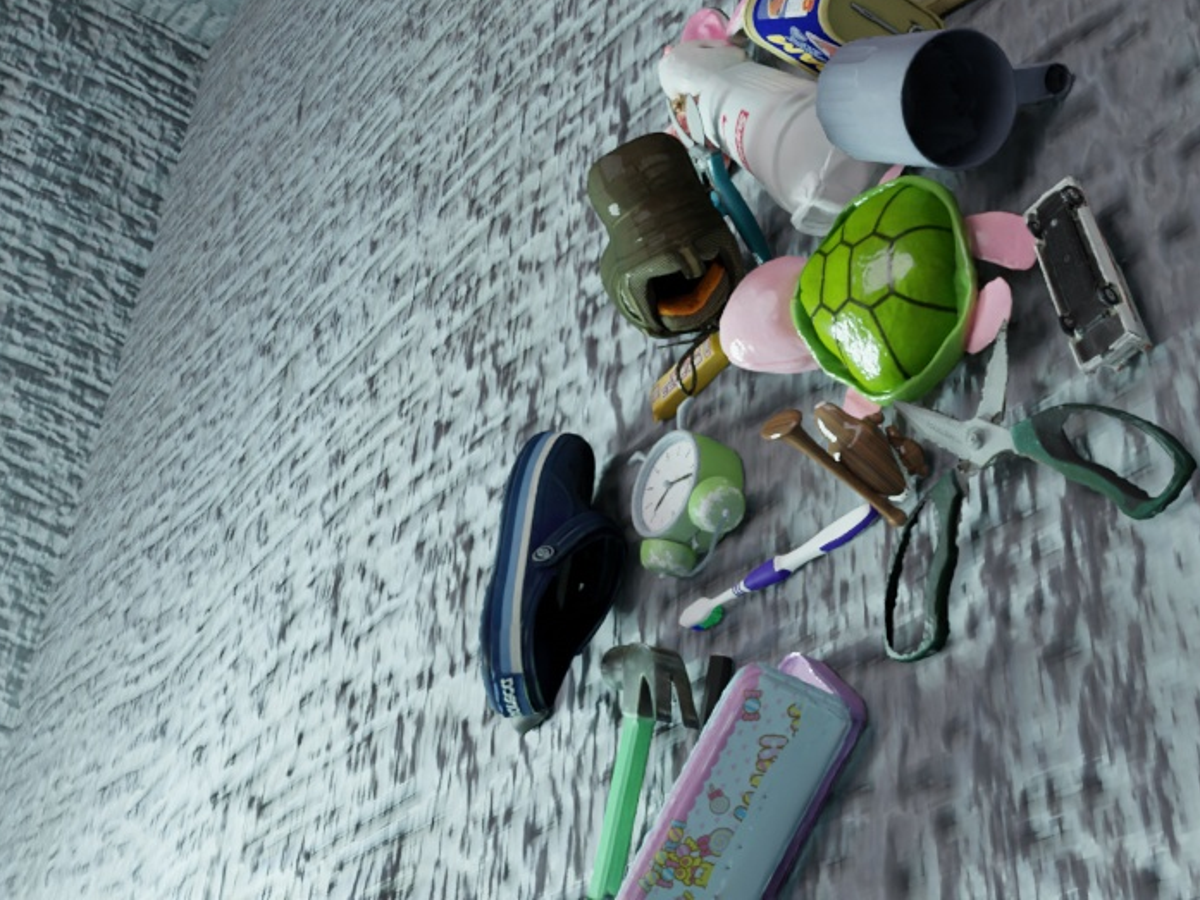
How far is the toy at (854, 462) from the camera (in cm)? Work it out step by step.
Edge pixels: (767, 420), (908, 518)
Actual size parallel to the image plane ~ 10.0 cm
Size in the image = sqrt((908 - 767)**2 + (518 - 420)**2) = 172 px
Focal length ~ 1580 px
Depth = focal length * actual size / size in the image = 1580 * 10.0 / 172 = 91.9 cm
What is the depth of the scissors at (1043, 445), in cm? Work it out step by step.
Edge pixels: (885, 653), (1195, 458)
Actual size parallel to the image plane ~ 19.3 cm
Size in the image = sqrt((1195 - 885)**2 + (653 - 458)**2) = 366 px
Depth = focal length * actual size / size in the image = 1580 * 19.3 / 366 = 83.3 cm
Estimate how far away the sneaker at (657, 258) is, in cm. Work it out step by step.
Edge pixels: (608, 152), (710, 337)
Actual size parallel to the image plane ~ 14.8 cm
Size in the image = sqrt((710 - 608)**2 + (337 - 152)**2) = 211 px
Depth = focal length * actual size / size in the image = 1580 * 14.8 / 211 = 110.8 cm
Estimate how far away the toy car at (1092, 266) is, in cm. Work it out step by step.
Edge pixels: (1042, 193), (1121, 366)
Actual size parallel to the image plane ~ 10.2 cm
Size in the image = sqrt((1121 - 1042)**2 + (366 - 193)**2) = 190 px
Depth = focal length * actual size / size in the image = 1580 * 10.2 / 190 = 84.8 cm
